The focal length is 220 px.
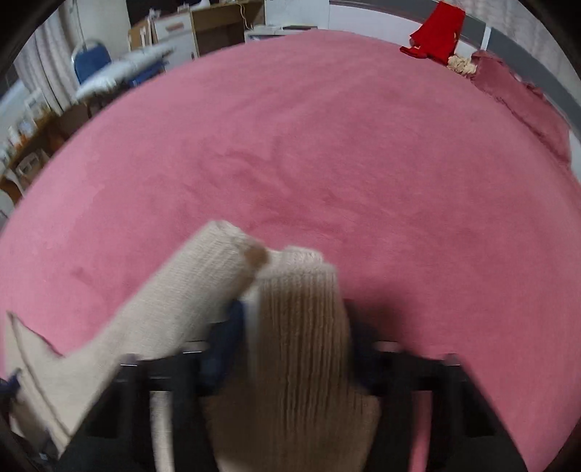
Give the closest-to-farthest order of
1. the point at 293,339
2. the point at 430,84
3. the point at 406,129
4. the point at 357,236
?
1. the point at 293,339
2. the point at 357,236
3. the point at 406,129
4. the point at 430,84

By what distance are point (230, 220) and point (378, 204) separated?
0.105 m

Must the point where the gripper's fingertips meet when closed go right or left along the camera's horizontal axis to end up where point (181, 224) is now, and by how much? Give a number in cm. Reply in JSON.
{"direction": "left", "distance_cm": 7.9}

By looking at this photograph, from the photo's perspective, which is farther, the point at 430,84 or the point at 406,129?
the point at 430,84

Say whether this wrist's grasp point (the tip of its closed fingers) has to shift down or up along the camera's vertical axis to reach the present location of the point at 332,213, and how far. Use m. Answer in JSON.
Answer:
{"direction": "up", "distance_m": 0.059}

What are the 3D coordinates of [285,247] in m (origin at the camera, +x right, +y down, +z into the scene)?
(-0.003, 0.000, 0.134)

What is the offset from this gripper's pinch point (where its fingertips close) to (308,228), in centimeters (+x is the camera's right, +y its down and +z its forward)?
(1.0, -4.8, 1.2)

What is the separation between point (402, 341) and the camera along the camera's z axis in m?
0.105

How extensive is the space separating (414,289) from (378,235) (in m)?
0.042

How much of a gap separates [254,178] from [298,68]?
0.307 meters

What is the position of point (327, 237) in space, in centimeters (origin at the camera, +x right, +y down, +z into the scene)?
(2.2, -0.6, 13.7)

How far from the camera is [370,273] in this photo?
0.125 m

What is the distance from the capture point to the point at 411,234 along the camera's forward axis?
0.138m

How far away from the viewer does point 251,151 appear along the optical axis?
0.590 feet

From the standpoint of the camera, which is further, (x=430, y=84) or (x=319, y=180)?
(x=430, y=84)

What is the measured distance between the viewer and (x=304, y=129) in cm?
19.6

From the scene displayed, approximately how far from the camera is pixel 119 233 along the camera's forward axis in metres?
0.142

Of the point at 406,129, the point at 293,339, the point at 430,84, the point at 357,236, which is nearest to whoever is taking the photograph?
the point at 293,339

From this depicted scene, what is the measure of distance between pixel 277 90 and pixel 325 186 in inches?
7.69

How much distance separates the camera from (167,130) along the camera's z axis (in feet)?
0.696

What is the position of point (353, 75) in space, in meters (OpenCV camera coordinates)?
(0.109, -0.301, 0.295)

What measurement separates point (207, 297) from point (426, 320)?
0.120 meters

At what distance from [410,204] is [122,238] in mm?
226

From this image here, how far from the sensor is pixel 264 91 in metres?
0.248

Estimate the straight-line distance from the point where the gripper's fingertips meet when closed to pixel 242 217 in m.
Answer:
0.068

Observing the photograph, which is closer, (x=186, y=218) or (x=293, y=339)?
(x=293, y=339)

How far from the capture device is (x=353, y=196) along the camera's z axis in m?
0.154
